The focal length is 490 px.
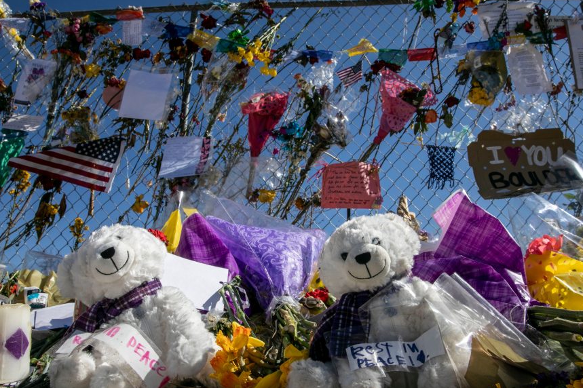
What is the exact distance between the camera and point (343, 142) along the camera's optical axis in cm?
263

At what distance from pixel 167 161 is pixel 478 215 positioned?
1811 mm

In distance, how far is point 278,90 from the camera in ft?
8.99

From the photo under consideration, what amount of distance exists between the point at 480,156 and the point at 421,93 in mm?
460

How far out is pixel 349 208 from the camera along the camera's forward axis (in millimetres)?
2432

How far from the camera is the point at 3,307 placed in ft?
4.33

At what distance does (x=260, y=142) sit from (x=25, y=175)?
4.67 feet

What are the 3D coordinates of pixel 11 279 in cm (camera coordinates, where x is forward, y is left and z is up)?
(205, 119, -36)

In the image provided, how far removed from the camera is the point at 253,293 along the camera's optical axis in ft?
5.70

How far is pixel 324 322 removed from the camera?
1.20 meters

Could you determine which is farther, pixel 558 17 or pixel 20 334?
pixel 558 17

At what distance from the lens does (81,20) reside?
302cm

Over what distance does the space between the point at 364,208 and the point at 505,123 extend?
2.97 feet

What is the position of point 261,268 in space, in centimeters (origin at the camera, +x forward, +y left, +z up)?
(169, 10, -26)

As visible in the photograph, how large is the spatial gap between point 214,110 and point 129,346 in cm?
186

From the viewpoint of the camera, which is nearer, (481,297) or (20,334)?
(481,297)

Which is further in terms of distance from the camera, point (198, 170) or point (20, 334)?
point (198, 170)

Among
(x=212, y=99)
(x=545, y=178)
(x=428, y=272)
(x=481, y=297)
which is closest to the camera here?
(x=481, y=297)

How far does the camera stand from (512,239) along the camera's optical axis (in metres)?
1.30

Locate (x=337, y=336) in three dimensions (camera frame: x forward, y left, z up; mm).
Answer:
(1124, -108, -333)

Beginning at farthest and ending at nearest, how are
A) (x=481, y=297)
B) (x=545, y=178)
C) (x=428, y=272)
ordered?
(x=545, y=178) > (x=428, y=272) > (x=481, y=297)

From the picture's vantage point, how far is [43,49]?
10.1 ft

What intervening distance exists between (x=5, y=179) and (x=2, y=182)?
0.03m
